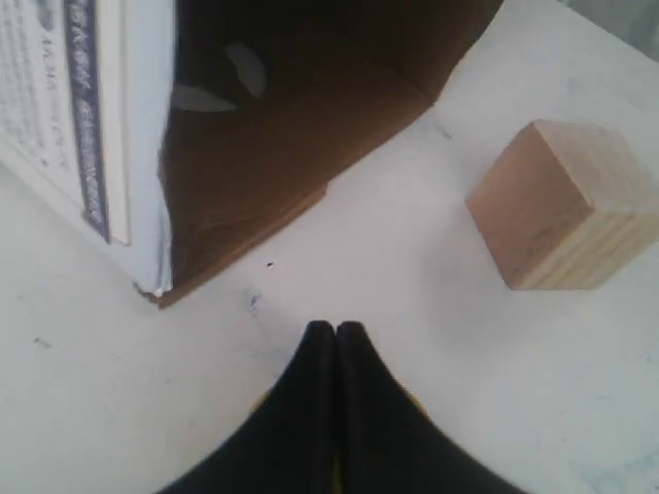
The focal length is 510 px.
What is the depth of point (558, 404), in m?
0.208
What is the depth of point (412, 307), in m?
0.220
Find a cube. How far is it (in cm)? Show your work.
Location: (561, 206)
Edges: (493, 260), (633, 151)
Apparent span = √((633 - 493)² + (260 - 151)²) = 177 px
Actual span ≈ 8.3 cm
Distance = focal length × actual span / apparent span = 510 × 8.3 / 177 = 23.9 cm
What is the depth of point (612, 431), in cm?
20.7
